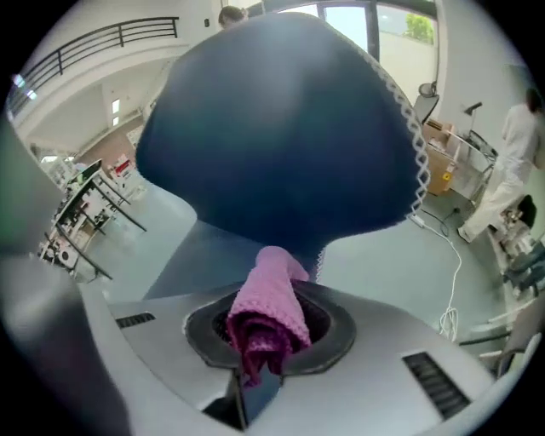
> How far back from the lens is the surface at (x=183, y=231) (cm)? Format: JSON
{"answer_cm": 92.8}
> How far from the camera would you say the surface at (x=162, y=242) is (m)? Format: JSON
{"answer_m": 0.870}
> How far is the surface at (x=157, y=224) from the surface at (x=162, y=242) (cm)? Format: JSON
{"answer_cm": 30.1}
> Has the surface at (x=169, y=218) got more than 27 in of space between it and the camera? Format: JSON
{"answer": true}
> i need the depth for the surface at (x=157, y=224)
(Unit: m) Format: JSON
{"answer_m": 1.026}
